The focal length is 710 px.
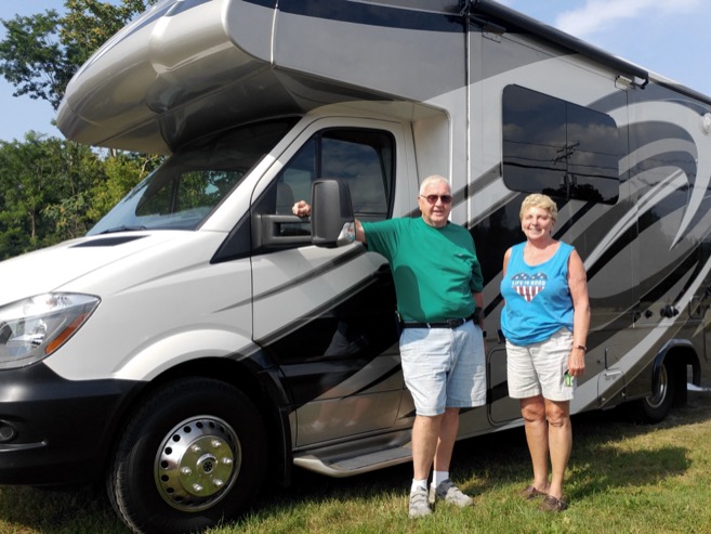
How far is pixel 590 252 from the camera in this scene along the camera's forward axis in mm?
5693

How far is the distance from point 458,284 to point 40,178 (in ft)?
106

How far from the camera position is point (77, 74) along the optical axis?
16.2 feet

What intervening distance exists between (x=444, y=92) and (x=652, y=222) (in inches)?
111

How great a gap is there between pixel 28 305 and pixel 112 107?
186 cm

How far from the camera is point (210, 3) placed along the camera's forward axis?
12.2 ft

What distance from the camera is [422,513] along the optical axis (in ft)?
12.9

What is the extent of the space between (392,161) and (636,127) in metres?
2.87

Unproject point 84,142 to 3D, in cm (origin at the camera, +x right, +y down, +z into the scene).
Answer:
(-210, -97, 546)

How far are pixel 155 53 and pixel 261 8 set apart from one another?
72cm

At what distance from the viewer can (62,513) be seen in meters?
4.06

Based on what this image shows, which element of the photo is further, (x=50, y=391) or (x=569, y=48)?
(x=569, y=48)

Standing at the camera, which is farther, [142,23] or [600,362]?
[600,362]

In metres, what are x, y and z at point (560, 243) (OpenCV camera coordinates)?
(1.22, -0.14, 4.23)

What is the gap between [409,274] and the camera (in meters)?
4.13

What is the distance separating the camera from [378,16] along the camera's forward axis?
4.26 meters

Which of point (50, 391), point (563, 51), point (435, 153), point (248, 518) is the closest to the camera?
point (50, 391)

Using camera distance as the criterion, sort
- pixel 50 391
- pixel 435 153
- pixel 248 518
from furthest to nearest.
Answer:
1. pixel 435 153
2. pixel 248 518
3. pixel 50 391

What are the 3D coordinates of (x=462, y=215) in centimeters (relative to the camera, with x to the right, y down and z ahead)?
(71, -35, 472)

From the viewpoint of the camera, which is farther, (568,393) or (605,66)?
(605,66)

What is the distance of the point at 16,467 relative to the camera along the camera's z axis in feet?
10.6

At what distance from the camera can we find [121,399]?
3394 millimetres

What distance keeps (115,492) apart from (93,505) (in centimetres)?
84
